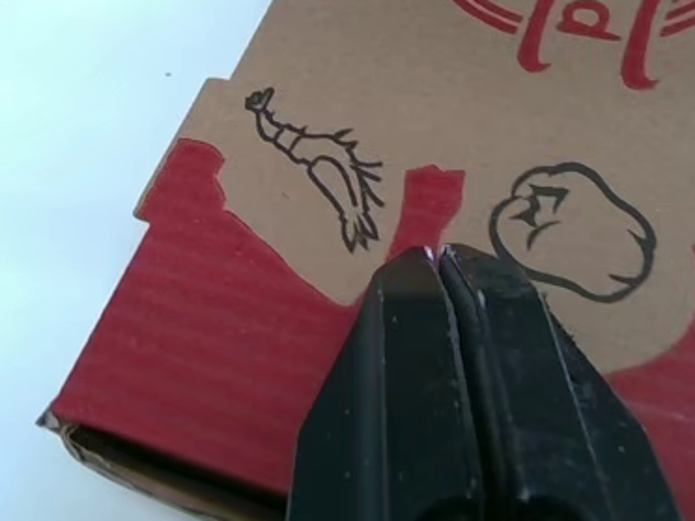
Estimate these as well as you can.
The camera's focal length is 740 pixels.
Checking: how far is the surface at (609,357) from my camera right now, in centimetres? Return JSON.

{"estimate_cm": 9.5}

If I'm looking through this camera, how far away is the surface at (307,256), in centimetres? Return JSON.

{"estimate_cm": 11.1}

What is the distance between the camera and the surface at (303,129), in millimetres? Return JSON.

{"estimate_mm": 122}

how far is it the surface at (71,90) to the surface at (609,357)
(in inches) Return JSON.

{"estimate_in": 6.0}

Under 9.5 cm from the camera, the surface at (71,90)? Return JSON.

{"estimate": false}

